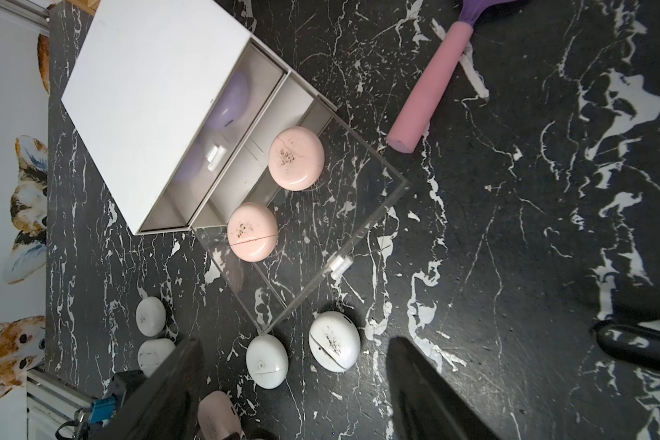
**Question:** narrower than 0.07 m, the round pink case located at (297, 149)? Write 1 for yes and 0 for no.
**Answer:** 1

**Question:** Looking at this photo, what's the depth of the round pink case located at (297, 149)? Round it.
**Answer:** 0.23 m.

